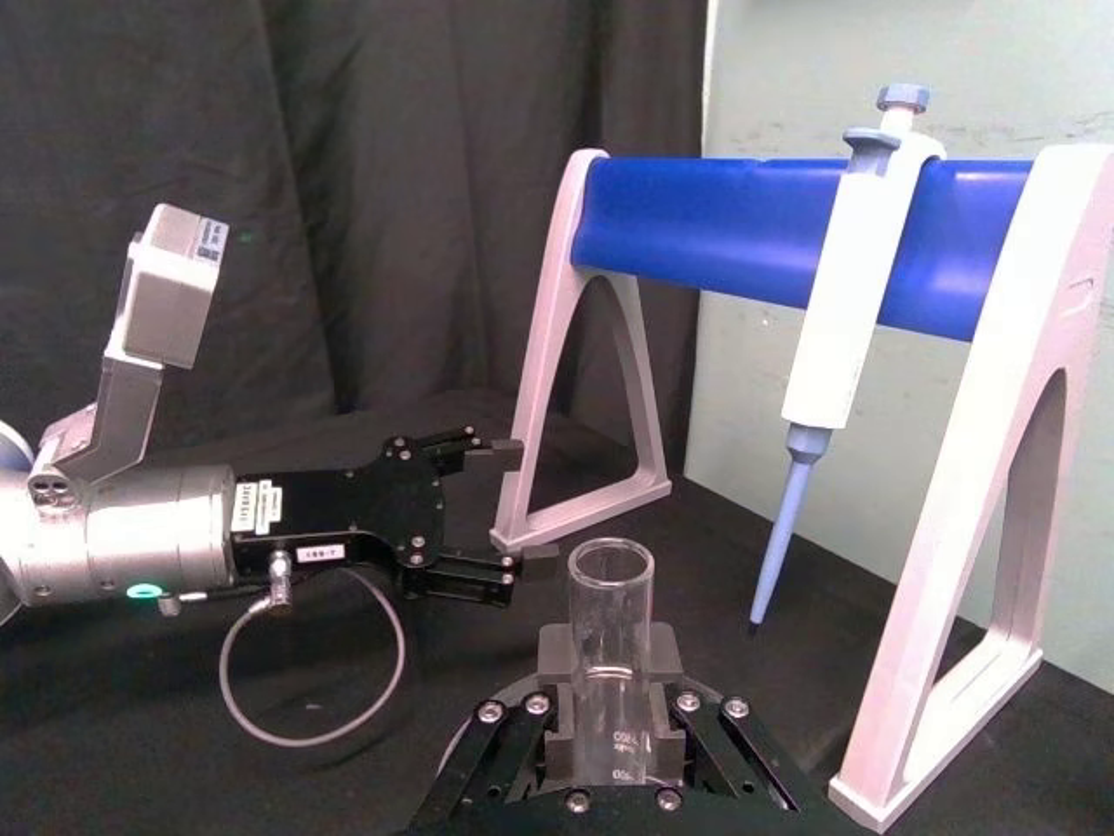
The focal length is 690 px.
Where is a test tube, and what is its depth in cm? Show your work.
Position in the image: (610, 566)
Endpoints: (575, 661), (648, 661)
Apparent size = 648 - 575 = 73 px
True size ≈ 1.5 cm
Depth = focal length × true size / apparent size = 690 × 1.5 / 73 = 14.2 cm
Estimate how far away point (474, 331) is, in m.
0.82
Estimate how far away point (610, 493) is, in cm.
56.8
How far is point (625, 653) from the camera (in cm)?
13.8
